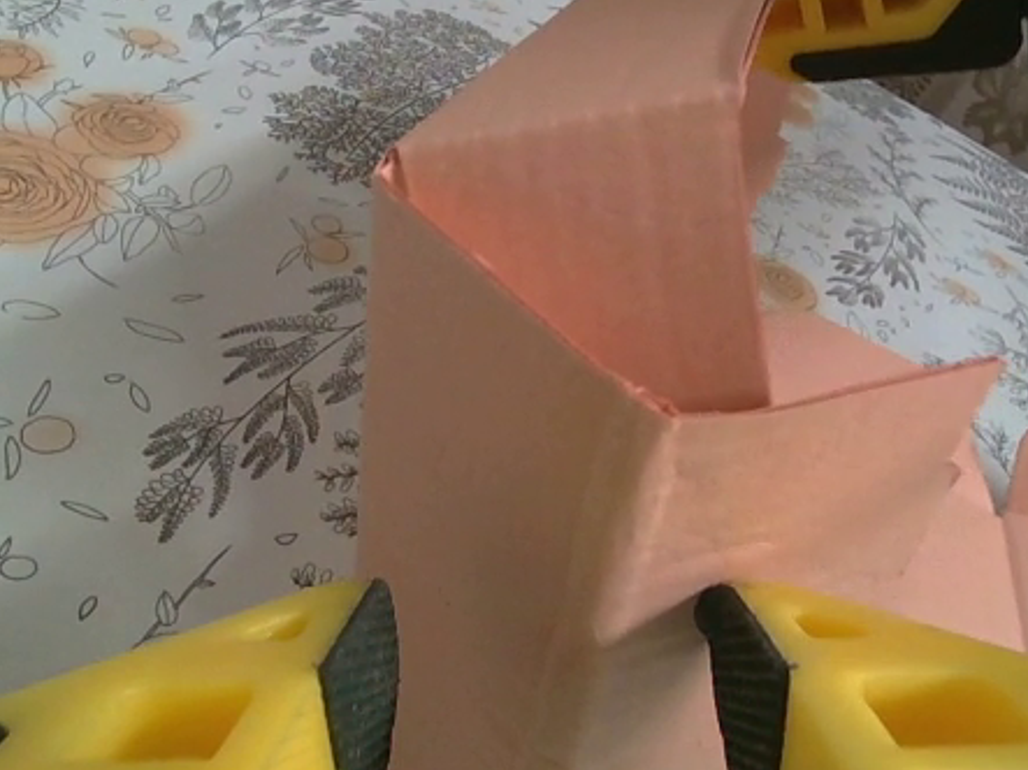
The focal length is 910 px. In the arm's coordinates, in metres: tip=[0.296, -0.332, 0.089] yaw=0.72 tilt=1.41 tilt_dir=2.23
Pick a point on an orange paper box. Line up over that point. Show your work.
Orange paper box: at (604, 439)
Going straight down, the gripper lands at: (559, 621)
Error right in the image ≈ -0.005 m, after correcting for the viewing angle (in raw pixels, the point is right of the landing spot)
Error up in the image ≈ 0.002 m
Image right, in the arm's axes = (cos(yaw), sin(yaw)) = (cos(0.72), sin(0.72)) = (0.752, 0.659)
Image up, in the arm's axes = (-sin(yaw), cos(yaw)) = (-0.659, 0.752)
Move = error right × image right + error up × image up = -0.005 × (0.752, 0.659) + 0.002 × (-0.659, 0.752) = (-0.005, -0.002) m
New position = tip + move = (0.296, -0.332) + (-0.005, -0.002) = (0.291, -0.334) m
Distance to move = √((-0.005)² + (-0.002)²) = 0.005 m
Already lined up (within 0.02 m)? 0.005 < 0.02, so yes
